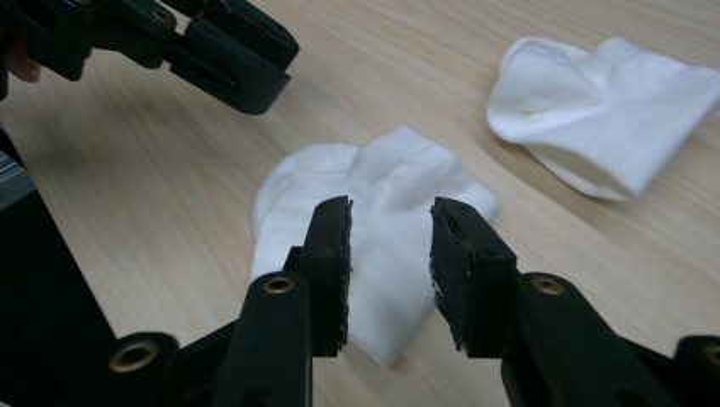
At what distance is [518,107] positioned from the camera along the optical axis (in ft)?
0.57

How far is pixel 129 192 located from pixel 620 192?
224mm

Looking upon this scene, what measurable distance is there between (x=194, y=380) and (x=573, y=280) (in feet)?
0.47

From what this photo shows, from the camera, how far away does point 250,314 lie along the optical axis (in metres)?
0.06

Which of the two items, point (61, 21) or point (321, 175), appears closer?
point (61, 21)

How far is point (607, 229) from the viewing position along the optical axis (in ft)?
0.52

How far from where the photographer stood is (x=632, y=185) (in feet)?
0.47

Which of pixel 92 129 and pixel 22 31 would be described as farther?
pixel 92 129

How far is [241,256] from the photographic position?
6.39 inches

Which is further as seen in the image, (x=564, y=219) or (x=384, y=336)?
(x=564, y=219)

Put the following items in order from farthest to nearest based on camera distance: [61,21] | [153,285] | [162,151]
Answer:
[162,151] > [153,285] > [61,21]

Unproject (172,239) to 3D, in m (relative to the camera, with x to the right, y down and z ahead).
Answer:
(-0.086, 0.017, 0.169)

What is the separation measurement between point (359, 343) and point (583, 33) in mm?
226

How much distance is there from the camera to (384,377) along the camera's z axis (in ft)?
0.44

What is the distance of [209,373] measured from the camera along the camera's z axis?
2.40 inches

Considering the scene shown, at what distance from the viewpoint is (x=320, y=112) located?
0.20 meters

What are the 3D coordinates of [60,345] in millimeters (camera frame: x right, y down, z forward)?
(-167, 79, 205)

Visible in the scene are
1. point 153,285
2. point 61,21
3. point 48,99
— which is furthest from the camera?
point 48,99

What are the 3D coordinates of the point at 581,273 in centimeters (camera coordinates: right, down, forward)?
(9.1, 2.9, 15.0)

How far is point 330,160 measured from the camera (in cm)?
18.2

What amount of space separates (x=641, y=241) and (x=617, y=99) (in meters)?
0.07

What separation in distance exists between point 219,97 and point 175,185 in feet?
0.21

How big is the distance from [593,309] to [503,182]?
11.9cm
